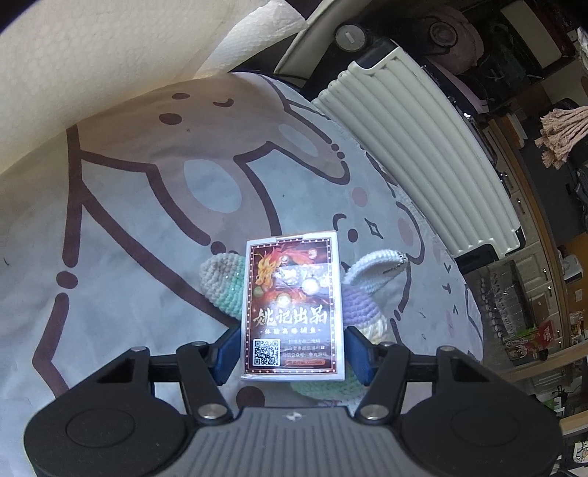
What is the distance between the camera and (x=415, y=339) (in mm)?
306

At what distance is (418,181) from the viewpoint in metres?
0.42

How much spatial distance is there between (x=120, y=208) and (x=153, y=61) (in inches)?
5.74

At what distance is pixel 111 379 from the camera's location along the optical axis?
7.4cm

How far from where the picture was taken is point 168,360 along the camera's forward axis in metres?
0.09

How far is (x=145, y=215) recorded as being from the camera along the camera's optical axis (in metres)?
0.17

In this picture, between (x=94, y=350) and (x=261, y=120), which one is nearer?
(x=94, y=350)

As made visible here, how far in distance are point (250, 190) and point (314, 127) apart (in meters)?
0.19

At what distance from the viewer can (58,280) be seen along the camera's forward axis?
0.12 m

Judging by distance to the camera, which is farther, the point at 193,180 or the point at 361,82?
the point at 361,82

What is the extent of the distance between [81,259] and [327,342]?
0.15 metres

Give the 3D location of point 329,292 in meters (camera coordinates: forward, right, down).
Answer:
(0.137, 0.017, 0.010)

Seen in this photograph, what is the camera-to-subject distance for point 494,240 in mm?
432

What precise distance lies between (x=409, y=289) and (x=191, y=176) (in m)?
0.29

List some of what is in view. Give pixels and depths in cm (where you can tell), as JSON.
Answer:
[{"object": "paper towel roll", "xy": [265, 22]}, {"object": "cream ribbed suitcase", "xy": [422, 154], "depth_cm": 38.7}, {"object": "cartoon-print cloth", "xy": [146, 205], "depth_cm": 17.1}, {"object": "pastel crocheted toy", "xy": [362, 289]}]

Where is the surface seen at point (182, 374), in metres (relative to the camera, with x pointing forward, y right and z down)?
(0.079, -0.035, 0.032)

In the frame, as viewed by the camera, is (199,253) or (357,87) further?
(357,87)

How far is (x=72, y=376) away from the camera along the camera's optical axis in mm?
104
